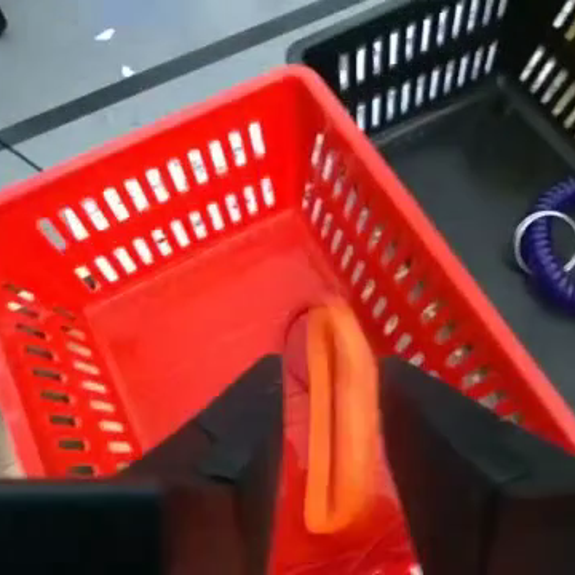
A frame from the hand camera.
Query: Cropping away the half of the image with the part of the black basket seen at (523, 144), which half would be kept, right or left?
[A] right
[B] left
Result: [B]
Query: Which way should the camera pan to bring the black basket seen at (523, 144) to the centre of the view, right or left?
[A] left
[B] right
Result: [B]
